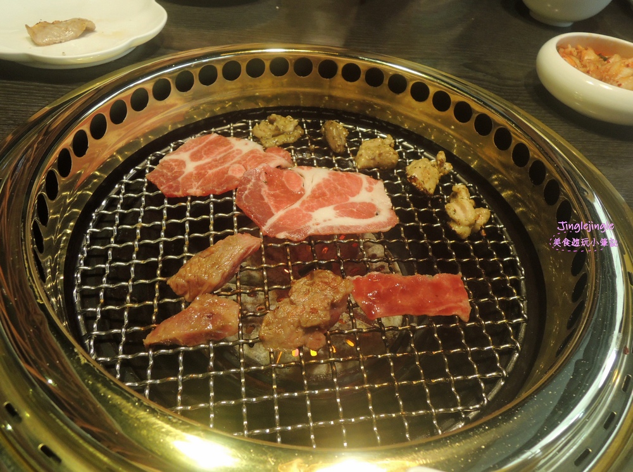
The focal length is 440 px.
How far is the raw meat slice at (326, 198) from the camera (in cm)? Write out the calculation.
Endpoints: (235, 201), (393, 208)
True size ≈ 11.3 cm
Size in pixels = √((393 − 235)² + (208 − 201)²) = 158 px
Depth = focal length × true size ÷ size in pixels = 440 × 11.3 ÷ 158 = 31.5 cm
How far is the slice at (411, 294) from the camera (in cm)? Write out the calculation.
Endpoints: (352, 295), (468, 297)
True size ≈ 7.1 cm
Size in pixels = √((468 − 352)² + (297 − 295)²) = 116 px
Depth = focal length × true size ÷ size in pixels = 440 × 7.1 ÷ 116 = 26.9 cm
